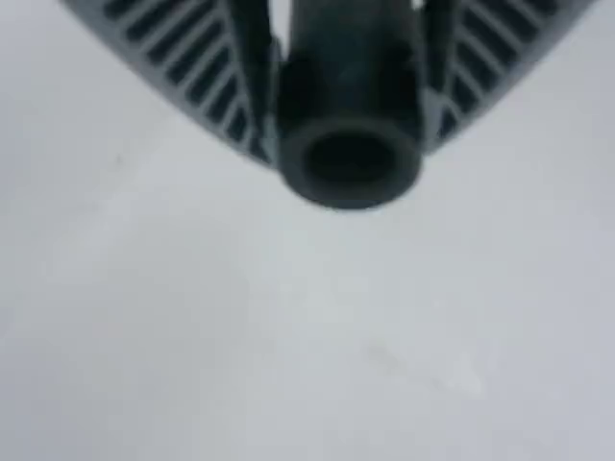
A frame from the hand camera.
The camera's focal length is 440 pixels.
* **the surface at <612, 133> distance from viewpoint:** 13.5 cm.
